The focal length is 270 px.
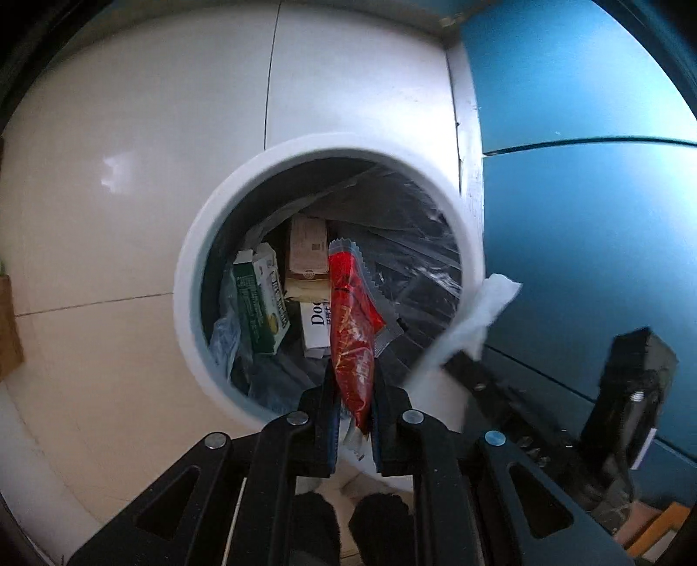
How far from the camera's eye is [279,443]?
0.065 meters

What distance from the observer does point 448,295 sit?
0.752ft

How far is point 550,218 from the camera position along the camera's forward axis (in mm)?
273

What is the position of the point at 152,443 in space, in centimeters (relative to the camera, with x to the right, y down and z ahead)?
(-38.8, 30.3, 35.9)

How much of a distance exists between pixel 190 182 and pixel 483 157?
1.535 ft

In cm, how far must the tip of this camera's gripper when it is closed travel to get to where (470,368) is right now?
8.9

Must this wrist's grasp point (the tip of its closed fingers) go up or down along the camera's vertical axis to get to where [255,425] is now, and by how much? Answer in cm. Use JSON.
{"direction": "down", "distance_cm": 5.9}

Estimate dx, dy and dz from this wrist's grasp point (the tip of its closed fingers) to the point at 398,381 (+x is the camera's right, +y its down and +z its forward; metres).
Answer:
(0.049, 0.052, 0.113)

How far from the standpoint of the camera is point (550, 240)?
0.915ft

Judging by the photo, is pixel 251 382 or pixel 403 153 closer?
pixel 403 153

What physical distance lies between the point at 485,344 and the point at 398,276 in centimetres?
26.6

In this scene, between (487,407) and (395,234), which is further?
(395,234)

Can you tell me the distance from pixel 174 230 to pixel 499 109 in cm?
53.9

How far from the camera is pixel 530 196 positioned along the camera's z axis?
298 mm

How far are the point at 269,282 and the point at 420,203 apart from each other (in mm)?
152

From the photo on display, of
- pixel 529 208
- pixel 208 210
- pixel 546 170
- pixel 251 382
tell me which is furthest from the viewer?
pixel 529 208

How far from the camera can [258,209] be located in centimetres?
18.4

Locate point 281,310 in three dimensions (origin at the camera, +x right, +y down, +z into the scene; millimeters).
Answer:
(-68, 20, 269)

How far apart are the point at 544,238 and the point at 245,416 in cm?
39.6

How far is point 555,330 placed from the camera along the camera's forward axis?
0.920ft

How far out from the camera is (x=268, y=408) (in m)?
0.182

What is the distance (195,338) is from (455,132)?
54.9 centimetres

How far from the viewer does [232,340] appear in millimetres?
180

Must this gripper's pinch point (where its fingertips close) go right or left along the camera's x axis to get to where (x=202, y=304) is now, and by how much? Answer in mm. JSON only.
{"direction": "left", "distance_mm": 93}

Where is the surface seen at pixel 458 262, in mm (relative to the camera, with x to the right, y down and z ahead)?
(94, -24, 213)

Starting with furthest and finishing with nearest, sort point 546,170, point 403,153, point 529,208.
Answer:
point 529,208
point 546,170
point 403,153

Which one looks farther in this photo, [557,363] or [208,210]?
[557,363]
